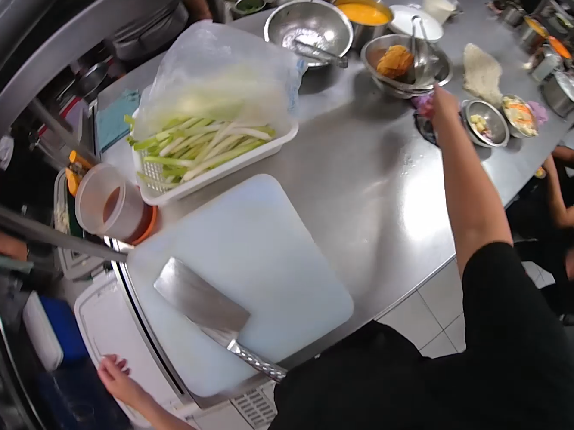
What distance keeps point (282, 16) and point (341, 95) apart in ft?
1.02

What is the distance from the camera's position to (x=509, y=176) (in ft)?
1.89

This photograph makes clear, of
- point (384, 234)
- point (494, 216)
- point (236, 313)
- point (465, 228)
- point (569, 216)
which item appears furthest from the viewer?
point (569, 216)

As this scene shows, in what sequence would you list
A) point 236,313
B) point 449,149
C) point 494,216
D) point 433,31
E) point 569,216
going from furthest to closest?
point 569,216, point 433,31, point 236,313, point 449,149, point 494,216

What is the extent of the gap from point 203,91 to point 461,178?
51.8 centimetres

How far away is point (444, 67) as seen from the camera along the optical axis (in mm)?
539

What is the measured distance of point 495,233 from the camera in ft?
0.91

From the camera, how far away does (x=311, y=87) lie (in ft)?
2.28

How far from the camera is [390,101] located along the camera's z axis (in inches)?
25.58

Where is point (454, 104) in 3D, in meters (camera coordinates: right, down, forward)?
(0.321, -0.220, 0.410)

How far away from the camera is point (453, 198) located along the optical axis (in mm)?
367

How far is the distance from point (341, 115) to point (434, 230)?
1.279 ft

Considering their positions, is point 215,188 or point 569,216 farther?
point 569,216

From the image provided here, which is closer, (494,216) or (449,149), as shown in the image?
(494,216)

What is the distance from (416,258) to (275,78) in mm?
512

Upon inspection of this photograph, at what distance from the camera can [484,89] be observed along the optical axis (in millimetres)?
652

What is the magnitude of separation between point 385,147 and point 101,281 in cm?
98.9

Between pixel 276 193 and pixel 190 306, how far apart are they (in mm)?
294

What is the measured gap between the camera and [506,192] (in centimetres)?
56.3

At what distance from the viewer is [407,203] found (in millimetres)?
584

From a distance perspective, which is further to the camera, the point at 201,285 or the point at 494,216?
the point at 201,285

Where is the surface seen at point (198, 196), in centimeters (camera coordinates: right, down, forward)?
(-21.6, -4.1, 61.2)

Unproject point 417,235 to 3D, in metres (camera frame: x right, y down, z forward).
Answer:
(0.305, 0.052, 0.571)
